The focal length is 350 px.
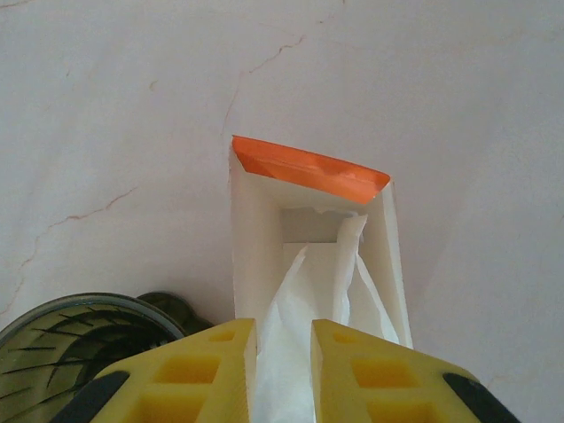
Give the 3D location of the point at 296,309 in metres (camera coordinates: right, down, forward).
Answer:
(0.009, 0.059, 0.213)

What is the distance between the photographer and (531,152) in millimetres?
253

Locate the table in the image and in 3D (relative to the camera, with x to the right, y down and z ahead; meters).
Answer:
(130, 105), at (-0.107, -0.075, 0.244)

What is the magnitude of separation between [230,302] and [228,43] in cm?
18.5

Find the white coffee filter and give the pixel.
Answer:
(303, 282)

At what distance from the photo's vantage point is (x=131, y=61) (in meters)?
0.249

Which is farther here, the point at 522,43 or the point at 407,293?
the point at 522,43

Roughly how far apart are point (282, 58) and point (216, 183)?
10.5cm

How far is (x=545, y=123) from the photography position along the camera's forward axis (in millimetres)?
257

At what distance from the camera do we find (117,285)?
0.736ft

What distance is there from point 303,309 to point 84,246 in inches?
5.86

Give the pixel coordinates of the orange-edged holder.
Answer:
(308,171)

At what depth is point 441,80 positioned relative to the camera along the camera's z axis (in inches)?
10.18

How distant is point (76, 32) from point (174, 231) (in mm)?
165

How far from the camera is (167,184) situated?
0.236 m

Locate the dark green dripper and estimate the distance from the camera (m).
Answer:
(68,335), 0.162 m

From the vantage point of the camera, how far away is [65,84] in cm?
24.5

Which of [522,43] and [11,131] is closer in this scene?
[11,131]

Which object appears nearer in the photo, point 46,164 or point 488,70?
point 46,164

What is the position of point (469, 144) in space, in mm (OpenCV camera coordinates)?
(136, -48, 251)

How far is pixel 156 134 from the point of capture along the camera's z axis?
24.2cm
